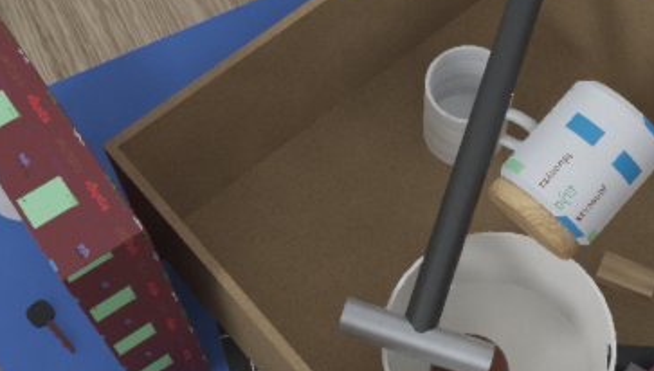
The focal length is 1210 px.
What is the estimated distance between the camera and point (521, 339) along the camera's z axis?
0.956 m

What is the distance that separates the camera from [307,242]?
100.5 cm

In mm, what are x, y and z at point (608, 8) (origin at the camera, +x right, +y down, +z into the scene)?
(230, -146, 971)

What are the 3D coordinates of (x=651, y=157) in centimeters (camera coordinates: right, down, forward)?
(22.8, -2.0, 83.2)

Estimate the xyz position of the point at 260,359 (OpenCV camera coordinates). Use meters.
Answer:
(-0.049, 0.129, 0.908)

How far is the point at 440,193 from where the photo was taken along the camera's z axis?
101.8 centimetres

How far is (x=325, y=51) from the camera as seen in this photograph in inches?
38.08

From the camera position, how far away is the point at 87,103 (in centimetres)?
107.4

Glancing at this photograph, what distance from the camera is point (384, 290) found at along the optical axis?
0.984 metres

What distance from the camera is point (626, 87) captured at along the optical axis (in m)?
1.028

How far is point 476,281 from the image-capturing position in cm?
97.8

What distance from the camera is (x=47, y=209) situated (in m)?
0.703
